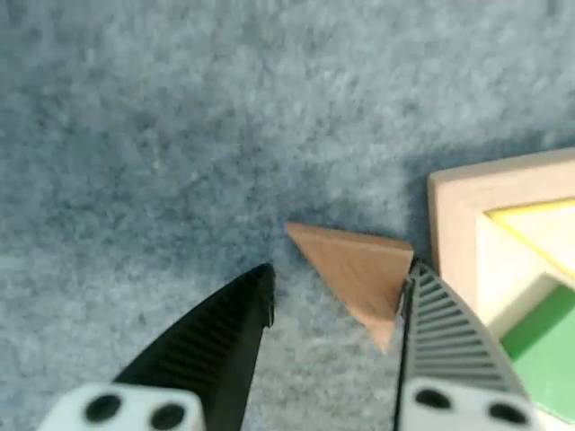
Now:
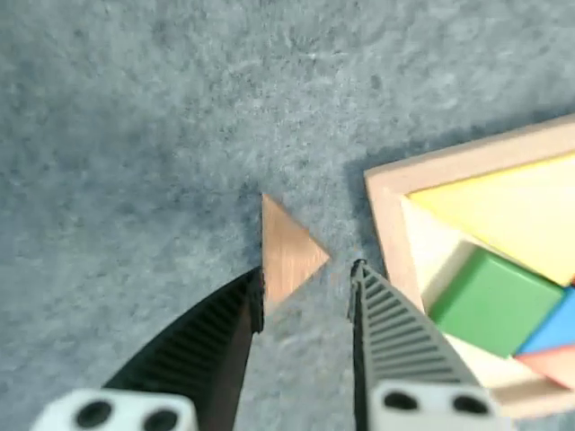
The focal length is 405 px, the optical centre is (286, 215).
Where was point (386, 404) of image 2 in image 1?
on the gripper
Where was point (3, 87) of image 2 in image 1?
out of view
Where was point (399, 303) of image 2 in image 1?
on the gripper
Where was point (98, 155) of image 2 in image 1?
[115, 32]
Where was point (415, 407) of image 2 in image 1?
on the gripper
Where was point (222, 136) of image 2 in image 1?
[308, 41]
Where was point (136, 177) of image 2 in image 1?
[165, 78]
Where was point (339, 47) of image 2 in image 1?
out of view
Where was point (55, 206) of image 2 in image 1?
[34, 97]
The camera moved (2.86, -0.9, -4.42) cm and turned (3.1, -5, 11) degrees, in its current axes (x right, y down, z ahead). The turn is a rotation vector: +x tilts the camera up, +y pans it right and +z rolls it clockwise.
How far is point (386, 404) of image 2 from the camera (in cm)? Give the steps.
Same point in image 1: it moves with the camera, so can't triangulate
Depth by eye ≈ 7.3 cm
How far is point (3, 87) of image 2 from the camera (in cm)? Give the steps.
Same point in image 1: out of view, so can't triangulate
Depth by eye ≈ 14.0 cm
